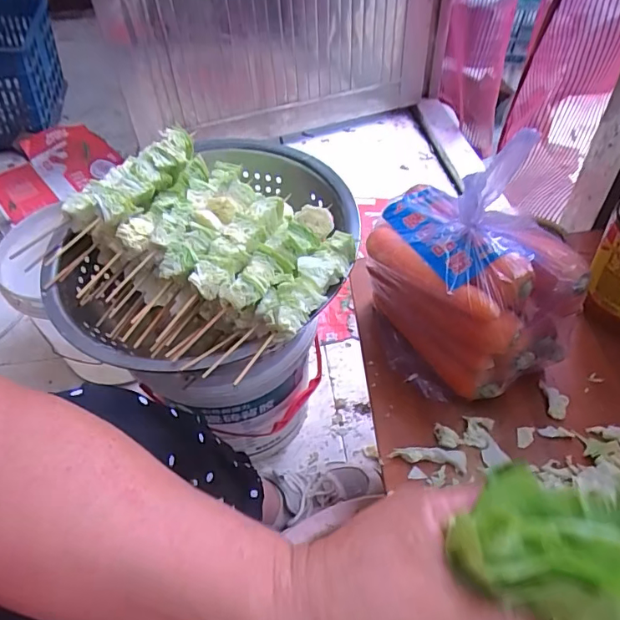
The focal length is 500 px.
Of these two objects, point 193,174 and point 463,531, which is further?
point 193,174

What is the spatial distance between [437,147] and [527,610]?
4.197 ft

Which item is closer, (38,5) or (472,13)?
(38,5)

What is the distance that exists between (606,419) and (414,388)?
0.614 ft

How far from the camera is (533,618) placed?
0.644 ft

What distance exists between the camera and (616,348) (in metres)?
0.529

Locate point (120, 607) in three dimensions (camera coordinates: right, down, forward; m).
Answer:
(-0.081, 0.127, 0.214)

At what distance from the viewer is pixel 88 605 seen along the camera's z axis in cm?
21.8

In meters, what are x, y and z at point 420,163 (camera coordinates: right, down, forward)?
(0.285, -0.377, 1.284)

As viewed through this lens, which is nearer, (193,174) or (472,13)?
(193,174)

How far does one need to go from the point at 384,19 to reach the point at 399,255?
1189 millimetres

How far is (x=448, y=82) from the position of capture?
147.3 centimetres

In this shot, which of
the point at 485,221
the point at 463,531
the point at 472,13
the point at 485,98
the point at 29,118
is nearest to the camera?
the point at 463,531

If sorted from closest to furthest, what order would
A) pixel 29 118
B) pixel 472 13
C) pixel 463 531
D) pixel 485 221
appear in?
1. pixel 463 531
2. pixel 485 221
3. pixel 29 118
4. pixel 472 13

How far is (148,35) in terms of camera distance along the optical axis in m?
0.831

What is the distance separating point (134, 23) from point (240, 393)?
0.666 m

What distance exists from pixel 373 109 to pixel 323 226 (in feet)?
3.239

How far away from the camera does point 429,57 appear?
1.441 m

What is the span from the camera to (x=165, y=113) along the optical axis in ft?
3.666

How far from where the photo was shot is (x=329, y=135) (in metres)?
1.320

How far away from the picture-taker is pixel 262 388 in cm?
60.2

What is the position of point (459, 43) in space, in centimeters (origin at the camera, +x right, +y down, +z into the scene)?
(42.2, -75.3, 141.3)

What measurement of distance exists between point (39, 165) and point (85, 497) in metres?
1.219
